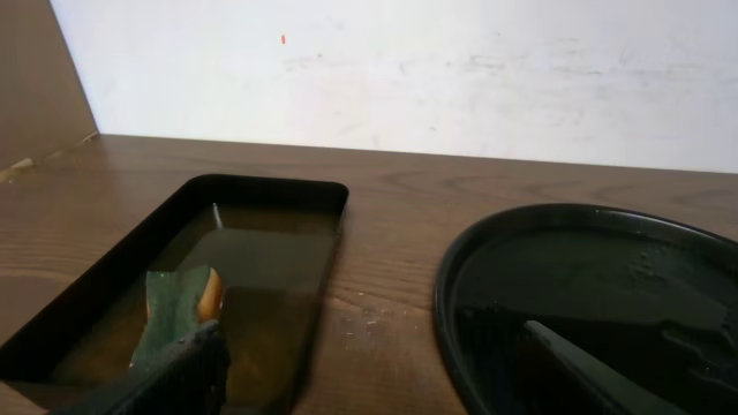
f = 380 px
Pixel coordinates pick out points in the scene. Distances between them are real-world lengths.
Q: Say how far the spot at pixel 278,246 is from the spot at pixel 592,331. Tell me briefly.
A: My estimate is 294 mm.
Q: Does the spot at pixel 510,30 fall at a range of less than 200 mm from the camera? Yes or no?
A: no
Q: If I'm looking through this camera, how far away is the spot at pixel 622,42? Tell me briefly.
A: 493 mm, roughly.
